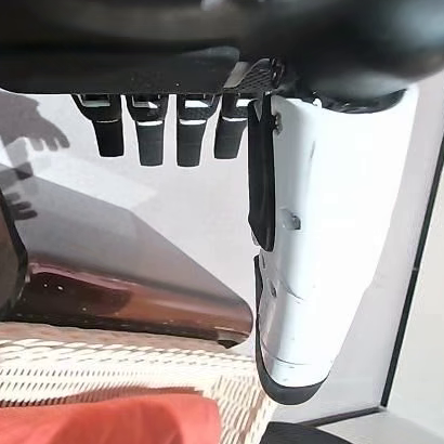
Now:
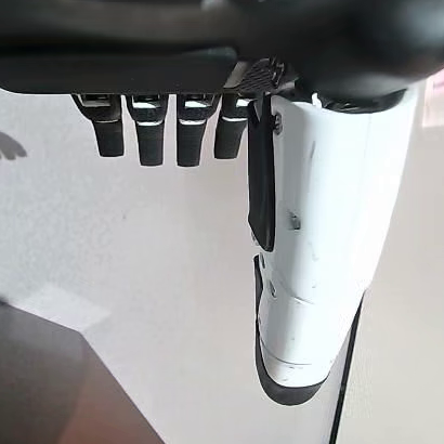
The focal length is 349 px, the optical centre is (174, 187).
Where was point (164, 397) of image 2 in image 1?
[224, 273]
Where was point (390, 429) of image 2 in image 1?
out of view
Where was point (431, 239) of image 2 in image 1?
out of view
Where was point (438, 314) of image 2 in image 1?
out of view
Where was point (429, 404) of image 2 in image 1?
out of view
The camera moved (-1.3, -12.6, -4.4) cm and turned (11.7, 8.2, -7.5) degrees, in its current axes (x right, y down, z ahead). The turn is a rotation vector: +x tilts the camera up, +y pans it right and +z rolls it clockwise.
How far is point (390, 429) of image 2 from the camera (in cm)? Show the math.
Same point in image 1: out of view, so can't triangulate
Depth ~ 139.1 cm
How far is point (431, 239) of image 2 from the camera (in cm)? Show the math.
Same point in image 1: out of view, so can't triangulate
Depth ~ 162.1 cm
